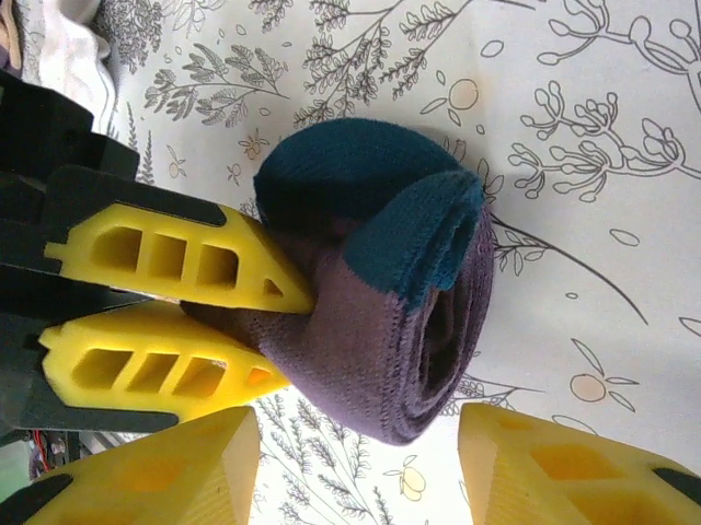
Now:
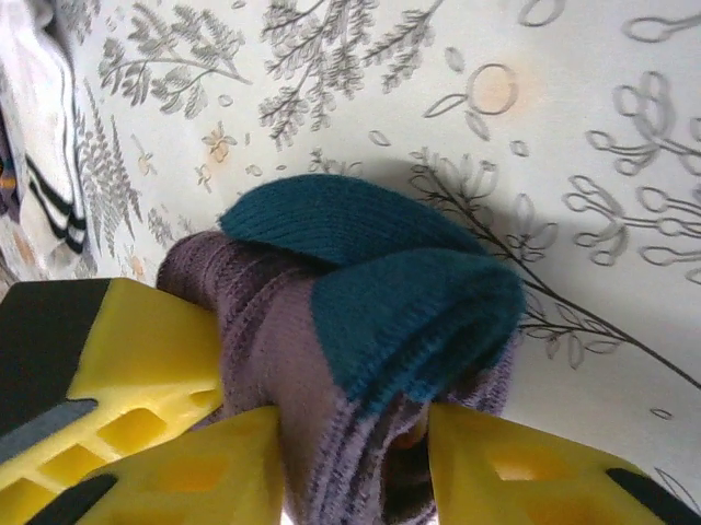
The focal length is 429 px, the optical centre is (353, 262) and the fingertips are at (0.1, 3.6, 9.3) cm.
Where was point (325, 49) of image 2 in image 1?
[351, 73]
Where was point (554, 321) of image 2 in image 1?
[504, 243]
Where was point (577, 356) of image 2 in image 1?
[519, 265]
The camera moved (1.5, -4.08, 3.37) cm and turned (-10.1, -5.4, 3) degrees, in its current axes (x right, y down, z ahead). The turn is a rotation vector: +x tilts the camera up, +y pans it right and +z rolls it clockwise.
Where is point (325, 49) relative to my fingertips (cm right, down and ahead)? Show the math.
Match in image 1: (351, 73)
Lens distortion: small
Corrected for the turn = (351, 73) rotated by (10.1, 5.4, -3) degrees = (380, -28)
Parallax in y = -28 - 49 = -77 px
Pixels from centre = -28 - 262 = -290 px
Depth = (focal length · move down - pixels from centre · move ahead) / parallax = (429 · (-4.08) - (-290) · 3.37) / (-77) = (-1750.32 - (-977.3)) / (-77) = -773.02 / (-77) = 10.0 cm
Right of the camera = (x - centre x) · depth / focal length = (325 - 353) · 10.0 / 429 = -0.7 cm
Down from the camera = (y - centre y) · depth / focal length = (49 - 262) · 10.0 / 429 = -5.0 cm
Offset = (right, down, depth) - fingertips = (-0.7, -5.0, 10.0) - (0.1, 3.6, 9.3) = (-0.8, -8.6, 0.7) cm
Is that point where the fingertips would close? no
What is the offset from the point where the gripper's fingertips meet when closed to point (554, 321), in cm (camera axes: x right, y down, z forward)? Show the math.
Match in image 1: (504, 243)
Lens distortion: small
Corrected for the turn = (504, 243) rotated by (10.1, 5.4, -3) degrees = (553, 154)
Parallax in y = 154 - 321 = -167 px
Pixels from centre = 154 - 262 = -108 px
Depth = (focal length · move down - pixels from centre · move ahead) / parallax = (429 · (-4.08) - (-108) · 3.37) / (-167) = (-1750.32 - (-363.96)) / (-167) = -1386.36 / (-167) = 8.3 cm
Right of the camera = (x - centre x) · depth / focal length = (554 - 353) · 8.3 / 429 = 3.9 cm
Down from the camera = (y - centre y) · depth / focal length = (321 - 262) · 8.3 / 429 = 1.1 cm
Offset = (right, down, depth) - fingertips = (3.9, 1.1, 8.3) - (0.1, 3.6, 9.3) = (3.8, -2.5, -1.0) cm
Is that point where the fingertips would close? no
